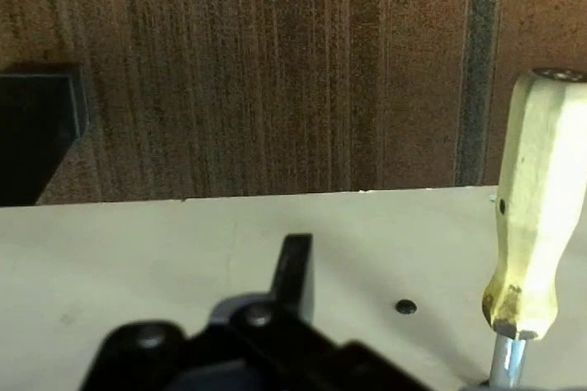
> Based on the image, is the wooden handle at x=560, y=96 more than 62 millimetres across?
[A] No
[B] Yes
[A] No
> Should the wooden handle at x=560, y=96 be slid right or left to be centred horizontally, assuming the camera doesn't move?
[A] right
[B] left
[B] left
